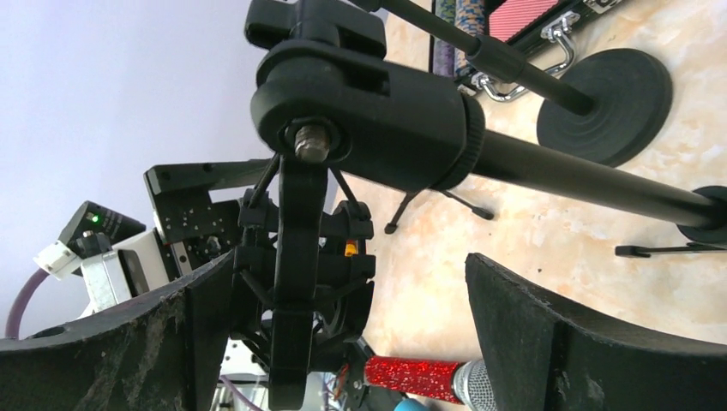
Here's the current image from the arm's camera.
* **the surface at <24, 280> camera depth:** 68.0cm.
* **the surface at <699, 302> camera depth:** 23.8cm.
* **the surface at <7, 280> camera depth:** 67.1cm.
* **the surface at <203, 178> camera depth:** 30.2cm.
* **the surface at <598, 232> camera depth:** 30.5cm.
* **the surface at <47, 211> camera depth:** 67.5cm.
